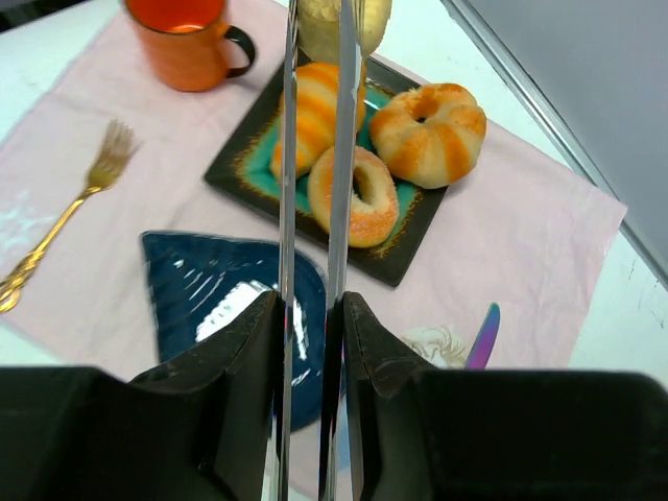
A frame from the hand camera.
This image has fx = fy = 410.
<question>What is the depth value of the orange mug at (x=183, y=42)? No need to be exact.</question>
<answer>14 inches</answer>
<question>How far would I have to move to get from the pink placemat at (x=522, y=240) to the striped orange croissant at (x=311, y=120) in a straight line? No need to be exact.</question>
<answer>10 inches</answer>
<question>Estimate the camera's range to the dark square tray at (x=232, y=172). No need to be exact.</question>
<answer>15 inches</answer>
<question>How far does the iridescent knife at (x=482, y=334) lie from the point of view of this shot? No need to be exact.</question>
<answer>16 inches</answer>
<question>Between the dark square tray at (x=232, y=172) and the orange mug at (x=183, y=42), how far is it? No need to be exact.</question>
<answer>5 inches</answer>
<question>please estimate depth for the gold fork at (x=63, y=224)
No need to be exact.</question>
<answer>15 inches</answer>
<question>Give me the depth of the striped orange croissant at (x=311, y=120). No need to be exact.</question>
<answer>15 inches</answer>
